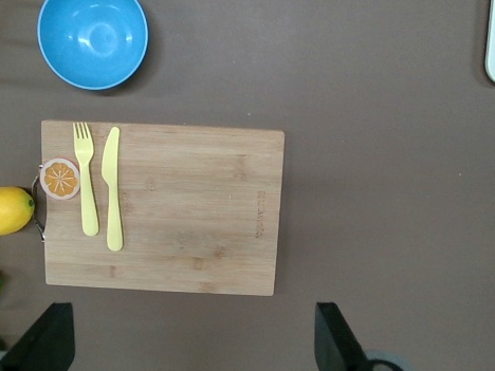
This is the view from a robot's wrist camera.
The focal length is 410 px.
**Question:** Grasp planning: width of the pale wooden cutting board in metres?
**Answer:** approx. 0.237 metres

**Question:** Along whichever side is longest, how long is the pale wooden cutting board in metres?
**Answer:** approx. 0.341 metres

**Question:** What's the depth of the pale wooden cutting board in this frame in metres?
**Answer:** approx. 0.568 metres

